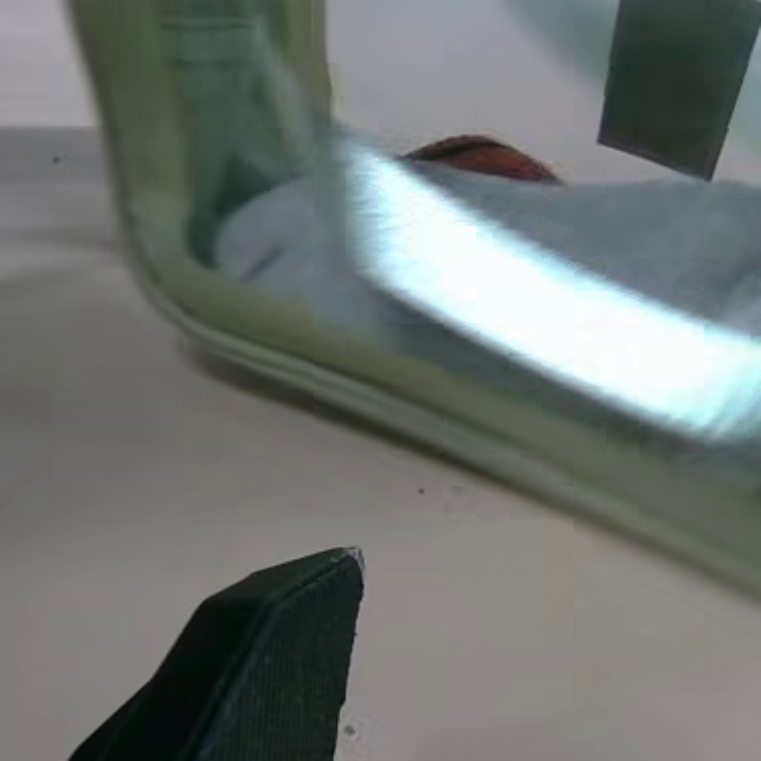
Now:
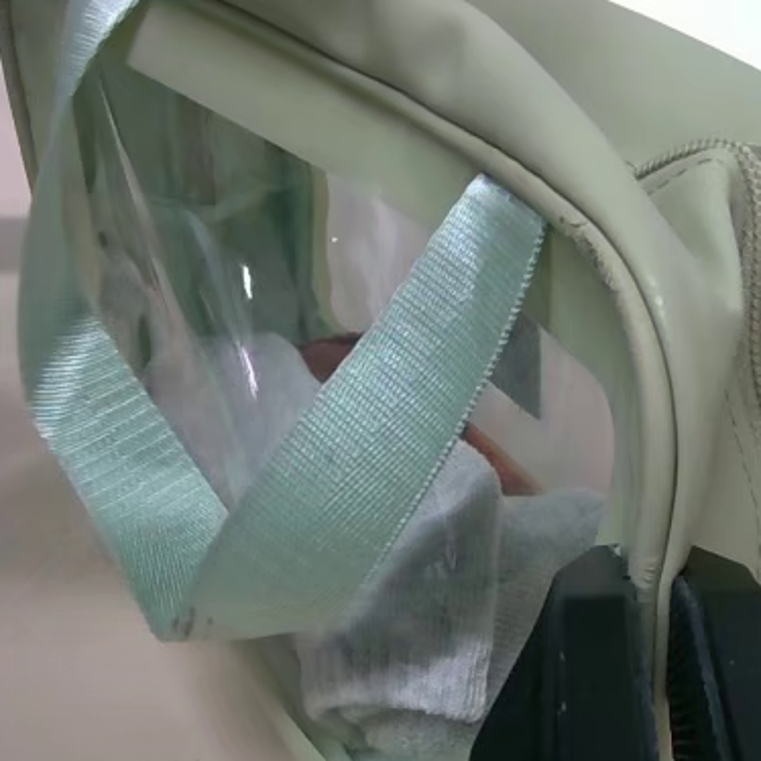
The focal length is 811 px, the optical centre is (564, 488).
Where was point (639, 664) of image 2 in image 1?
on the gripper
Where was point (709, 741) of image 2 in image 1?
on the gripper
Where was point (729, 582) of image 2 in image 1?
on the gripper
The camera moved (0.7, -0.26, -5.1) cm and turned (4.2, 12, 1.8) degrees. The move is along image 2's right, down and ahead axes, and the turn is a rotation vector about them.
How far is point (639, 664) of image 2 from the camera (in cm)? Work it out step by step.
In image 1: it moves with the camera, so can't triangulate
Estimated depth ~ 7.2 cm
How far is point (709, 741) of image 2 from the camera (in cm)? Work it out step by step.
In image 1: it moves with the camera, so can't triangulate
Estimated depth ~ 6.8 cm
